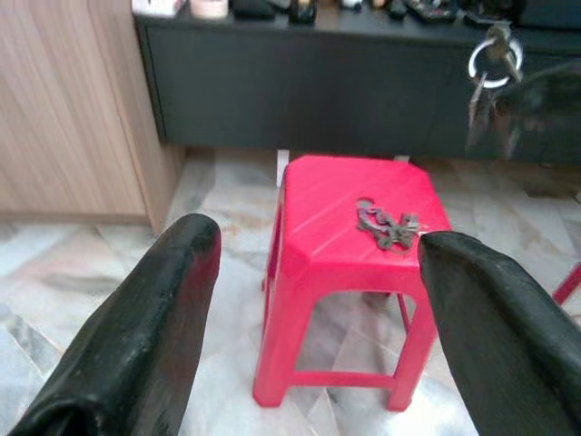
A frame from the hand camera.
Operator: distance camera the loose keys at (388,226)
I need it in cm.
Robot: 56.4cm
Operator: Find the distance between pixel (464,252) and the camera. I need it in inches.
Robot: 3.2in
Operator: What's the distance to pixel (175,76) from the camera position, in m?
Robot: 0.937m
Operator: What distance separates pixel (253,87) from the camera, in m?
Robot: 0.966m
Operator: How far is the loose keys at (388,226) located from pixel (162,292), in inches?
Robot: 20.7in
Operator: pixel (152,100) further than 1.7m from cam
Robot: no
